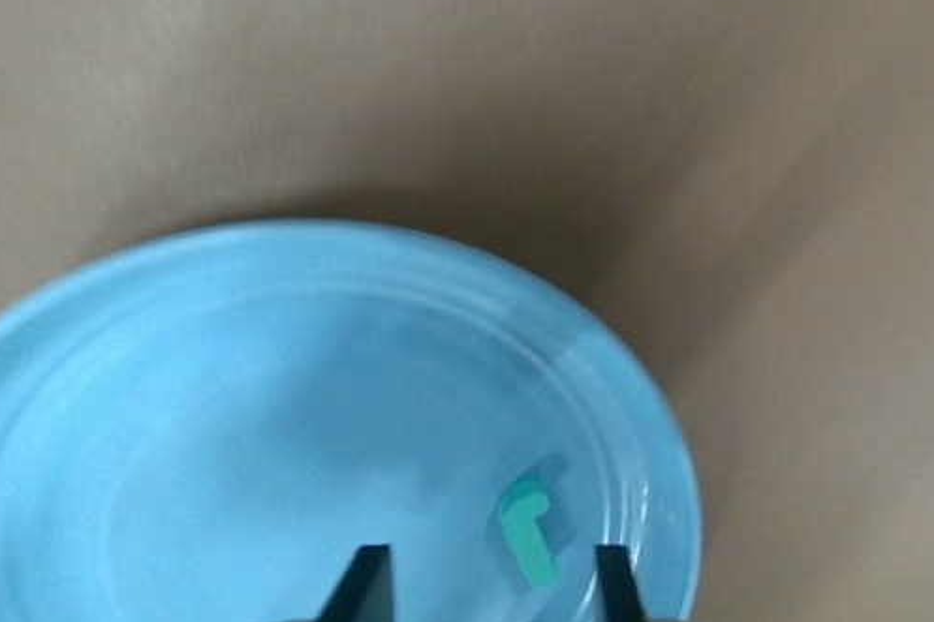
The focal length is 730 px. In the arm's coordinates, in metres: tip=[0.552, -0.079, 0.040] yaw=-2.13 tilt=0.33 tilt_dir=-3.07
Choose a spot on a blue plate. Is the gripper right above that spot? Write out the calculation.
Blue plate: at (175, 440)
Where the gripper would land: (470, 484)
Offset right in the picture ≈ -0.074 m
Offset up in the picture ≈ 0.023 m
Picture right, in the arm's axes = (cos(yaw), sin(yaw)) = (cos(-2.13), sin(-2.13)) = (-0.531, -0.848)
Picture up, in the arm's axes = (-sin(yaw), cos(yaw)) = (0.848, -0.531)
Move = offset right * picture right + offset up * picture up = -0.074 * (-0.531, -0.848) + 0.023 * (0.848, -0.531) = (0.059, 0.051) m
Goal = tip + move = (0.552, -0.079) + (0.059, 0.051) = (0.611, -0.028) m
Length of the move = sqrt(0.059^2 + 0.051^2) = 0.078 m
Lined up (within 0.02 m)? 0.078 >= 0.02, so no
